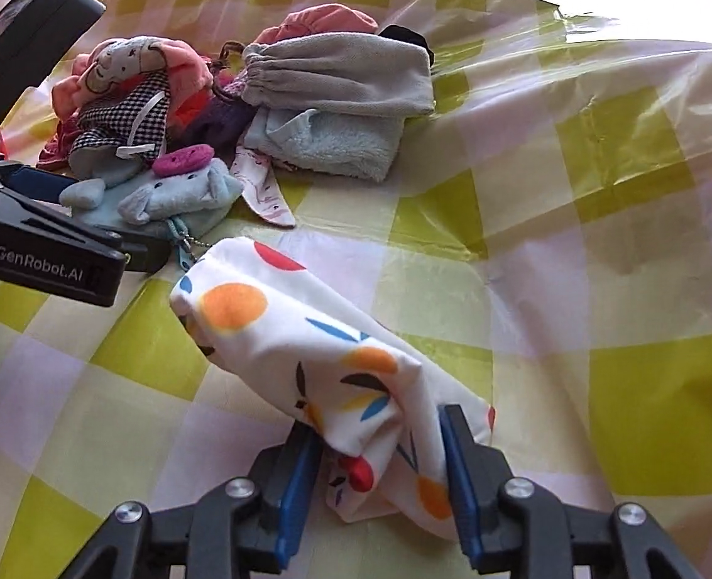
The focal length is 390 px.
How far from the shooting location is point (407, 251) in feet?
0.66

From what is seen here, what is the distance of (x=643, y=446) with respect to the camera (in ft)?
0.34

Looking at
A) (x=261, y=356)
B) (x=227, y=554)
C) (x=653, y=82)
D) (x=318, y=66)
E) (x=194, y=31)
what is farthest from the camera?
(x=194, y=31)

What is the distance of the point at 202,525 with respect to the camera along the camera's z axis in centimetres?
6.2

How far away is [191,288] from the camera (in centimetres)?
9.3

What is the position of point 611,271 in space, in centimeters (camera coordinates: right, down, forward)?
(10.4, -0.9, 13.3)

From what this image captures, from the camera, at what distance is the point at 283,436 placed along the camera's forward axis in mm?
125

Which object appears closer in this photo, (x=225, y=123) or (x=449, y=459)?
(x=449, y=459)

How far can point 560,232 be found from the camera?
159 mm

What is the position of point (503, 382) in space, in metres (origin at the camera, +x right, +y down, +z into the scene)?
(0.061, 0.038, 0.148)

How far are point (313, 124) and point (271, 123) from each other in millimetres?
29

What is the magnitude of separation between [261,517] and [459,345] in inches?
4.49

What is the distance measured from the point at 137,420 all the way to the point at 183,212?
0.345 feet

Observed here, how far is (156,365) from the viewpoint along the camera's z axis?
0.456 feet

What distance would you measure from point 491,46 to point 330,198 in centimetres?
21.8

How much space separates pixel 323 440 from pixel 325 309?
36 mm

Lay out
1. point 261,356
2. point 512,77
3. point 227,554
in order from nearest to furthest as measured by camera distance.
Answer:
point 227,554, point 261,356, point 512,77

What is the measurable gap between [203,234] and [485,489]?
18.0cm

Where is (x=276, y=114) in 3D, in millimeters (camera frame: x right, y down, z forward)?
(-55, -118, 237)

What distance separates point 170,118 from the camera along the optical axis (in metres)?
0.22

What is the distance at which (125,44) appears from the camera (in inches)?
7.25

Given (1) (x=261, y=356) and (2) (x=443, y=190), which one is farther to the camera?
(2) (x=443, y=190)

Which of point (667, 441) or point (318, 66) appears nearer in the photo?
point (667, 441)
